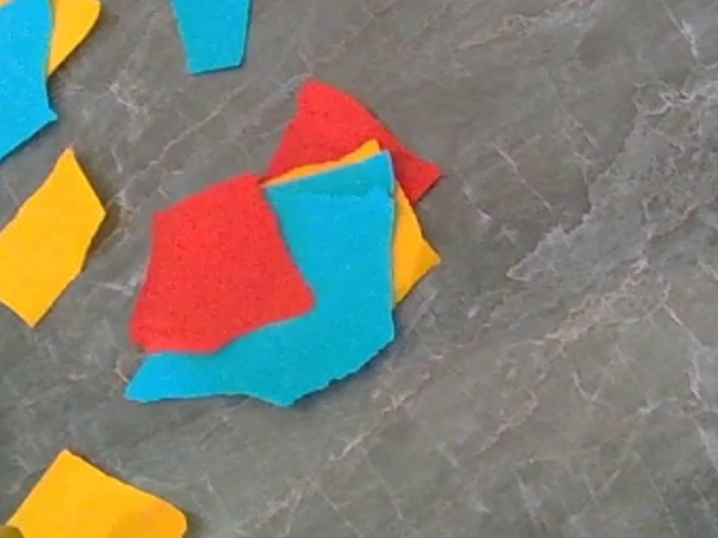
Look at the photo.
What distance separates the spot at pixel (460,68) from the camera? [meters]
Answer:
Around 0.253 m
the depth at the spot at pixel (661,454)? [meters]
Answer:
Around 0.200 m
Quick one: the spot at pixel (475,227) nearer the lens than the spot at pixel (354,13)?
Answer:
Yep
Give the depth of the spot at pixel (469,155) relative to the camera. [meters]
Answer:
Around 0.244 m
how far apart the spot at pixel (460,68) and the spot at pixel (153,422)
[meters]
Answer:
Around 0.144 m
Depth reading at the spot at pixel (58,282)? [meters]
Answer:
Around 0.291 m
